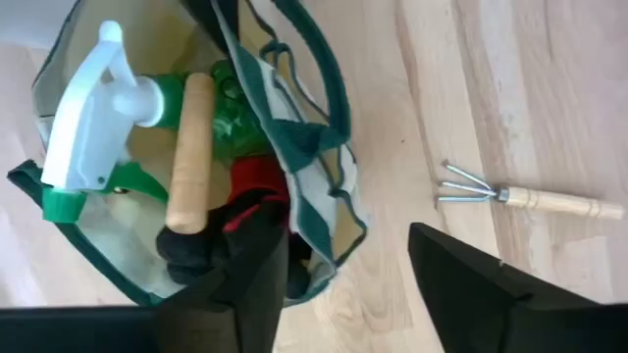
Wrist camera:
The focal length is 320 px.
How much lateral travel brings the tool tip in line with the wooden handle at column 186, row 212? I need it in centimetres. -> 6.9 centimetres to the left
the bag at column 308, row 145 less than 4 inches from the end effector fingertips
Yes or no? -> yes
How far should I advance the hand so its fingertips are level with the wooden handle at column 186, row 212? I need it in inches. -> about 1.3 inches
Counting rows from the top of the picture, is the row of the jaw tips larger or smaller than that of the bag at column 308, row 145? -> larger
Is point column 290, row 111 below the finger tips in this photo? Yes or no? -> no
